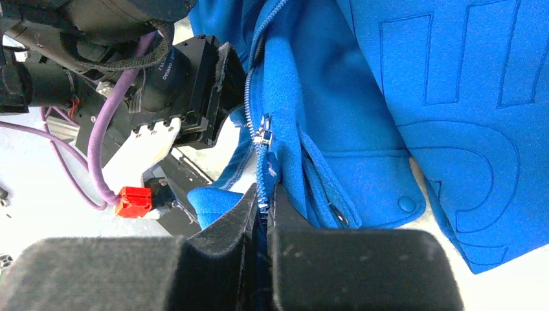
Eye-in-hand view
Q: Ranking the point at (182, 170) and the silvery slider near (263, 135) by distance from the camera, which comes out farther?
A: the point at (182, 170)
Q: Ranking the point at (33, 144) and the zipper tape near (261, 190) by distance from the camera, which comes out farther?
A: the point at (33, 144)
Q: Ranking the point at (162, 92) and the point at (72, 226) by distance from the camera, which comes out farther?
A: the point at (72, 226)
